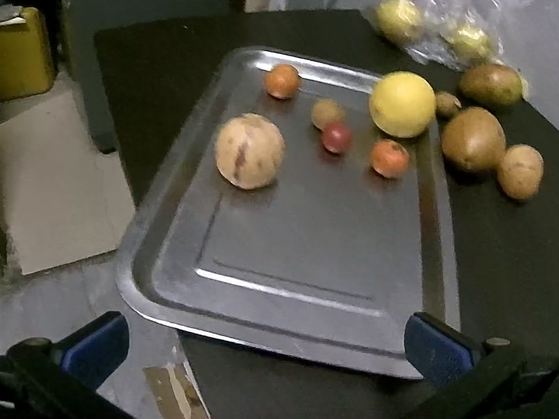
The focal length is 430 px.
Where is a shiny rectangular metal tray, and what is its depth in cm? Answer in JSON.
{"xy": [305, 273], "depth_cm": 26.7}
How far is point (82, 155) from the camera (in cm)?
134.5
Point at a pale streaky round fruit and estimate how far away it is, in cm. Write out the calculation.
Pixel: (250, 151)
Edge pixels: (241, 189), (256, 114)
Apparent size = √((256 - 241)² + (189 - 114)²) = 76 px
Actual size ≈ 5.2 cm
Distance = focal length × actual size / apparent size = 430 × 5.2 / 76 = 29.4 cm
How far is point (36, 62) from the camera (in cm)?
141.0
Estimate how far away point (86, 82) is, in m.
1.144
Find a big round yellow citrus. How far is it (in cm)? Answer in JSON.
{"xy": [400, 103], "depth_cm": 33.7}
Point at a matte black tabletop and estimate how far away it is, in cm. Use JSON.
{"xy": [556, 273], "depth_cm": 29.1}
